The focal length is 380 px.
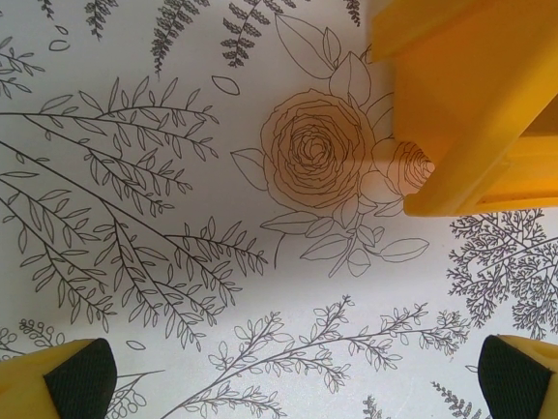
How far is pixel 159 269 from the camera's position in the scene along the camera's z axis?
11.6 centimetres

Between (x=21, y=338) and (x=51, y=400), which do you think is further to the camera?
(x=21, y=338)

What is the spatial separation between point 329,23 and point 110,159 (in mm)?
82

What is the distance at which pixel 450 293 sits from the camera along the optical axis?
0.144m

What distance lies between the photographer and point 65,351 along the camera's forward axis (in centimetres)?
8.3

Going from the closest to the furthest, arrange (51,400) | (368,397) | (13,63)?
1. (51,400)
2. (13,63)
3. (368,397)

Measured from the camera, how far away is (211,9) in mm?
115

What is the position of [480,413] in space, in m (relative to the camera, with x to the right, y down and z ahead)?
(0.084, 0.085, 0.151)

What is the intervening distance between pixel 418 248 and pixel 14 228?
5.13 inches

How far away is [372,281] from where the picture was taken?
5.30 inches

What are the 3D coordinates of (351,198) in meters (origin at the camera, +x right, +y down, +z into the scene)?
(0.025, -0.004, 0.131)

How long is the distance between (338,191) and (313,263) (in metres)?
0.026

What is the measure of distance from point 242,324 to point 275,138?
0.202 ft

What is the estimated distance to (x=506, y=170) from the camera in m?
0.093

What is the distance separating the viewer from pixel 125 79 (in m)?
0.110

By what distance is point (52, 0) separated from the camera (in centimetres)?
10.5

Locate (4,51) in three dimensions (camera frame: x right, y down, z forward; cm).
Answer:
(-7.3, -4.2, 10.3)

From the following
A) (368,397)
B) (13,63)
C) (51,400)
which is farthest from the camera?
(368,397)

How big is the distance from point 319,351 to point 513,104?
0.097 m

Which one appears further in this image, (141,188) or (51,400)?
(141,188)

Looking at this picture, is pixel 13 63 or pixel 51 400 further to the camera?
pixel 13 63

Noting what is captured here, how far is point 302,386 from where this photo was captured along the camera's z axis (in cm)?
13.0

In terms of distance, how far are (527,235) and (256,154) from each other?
118 mm
